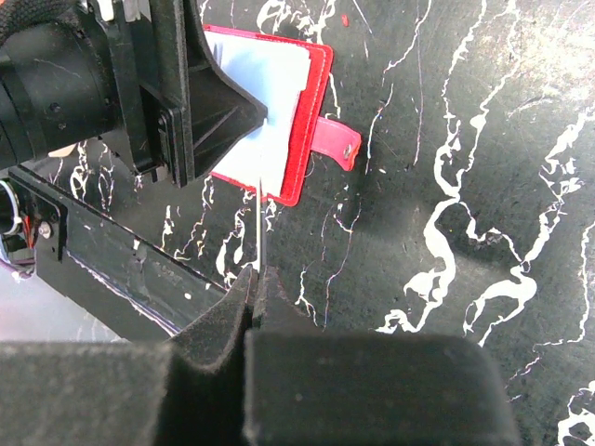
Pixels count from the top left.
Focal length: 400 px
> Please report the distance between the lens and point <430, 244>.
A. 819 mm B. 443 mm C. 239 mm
C.
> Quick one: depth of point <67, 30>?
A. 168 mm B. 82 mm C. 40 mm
A.
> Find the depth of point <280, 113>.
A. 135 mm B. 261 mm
B.
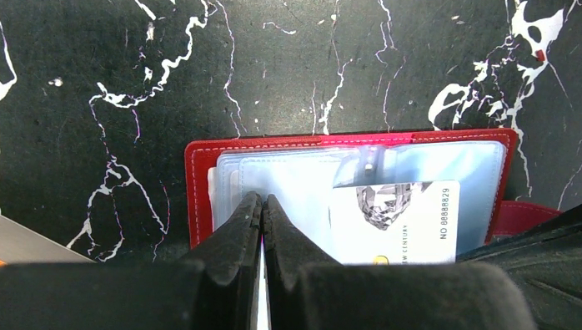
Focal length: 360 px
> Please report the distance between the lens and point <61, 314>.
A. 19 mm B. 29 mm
B.
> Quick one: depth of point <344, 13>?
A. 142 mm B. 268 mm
A.
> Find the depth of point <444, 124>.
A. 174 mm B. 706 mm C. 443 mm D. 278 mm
A.
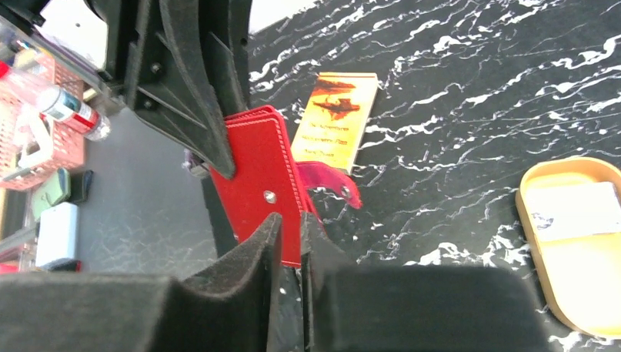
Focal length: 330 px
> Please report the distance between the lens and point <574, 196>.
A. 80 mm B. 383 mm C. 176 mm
B.
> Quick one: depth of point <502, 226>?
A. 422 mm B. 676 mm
A.
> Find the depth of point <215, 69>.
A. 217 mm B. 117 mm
A.
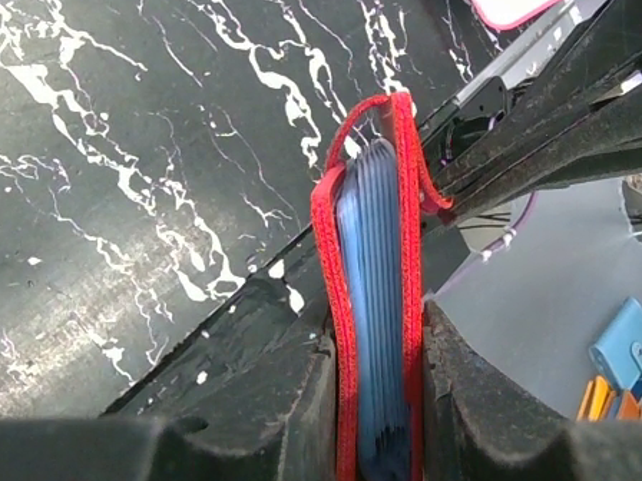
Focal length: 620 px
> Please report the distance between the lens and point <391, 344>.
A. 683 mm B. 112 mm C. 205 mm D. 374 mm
B.
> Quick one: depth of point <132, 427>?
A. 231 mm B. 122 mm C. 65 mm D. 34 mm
D.
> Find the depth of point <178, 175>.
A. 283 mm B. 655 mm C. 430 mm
C.
